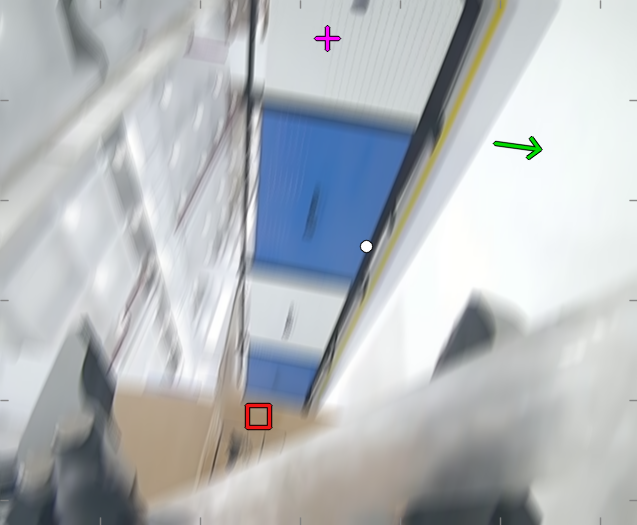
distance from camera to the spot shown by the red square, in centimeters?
26 cm.

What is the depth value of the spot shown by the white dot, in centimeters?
258 cm.

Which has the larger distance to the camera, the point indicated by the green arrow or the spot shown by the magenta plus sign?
The spot shown by the magenta plus sign.

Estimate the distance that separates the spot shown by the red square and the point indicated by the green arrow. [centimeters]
25 cm.

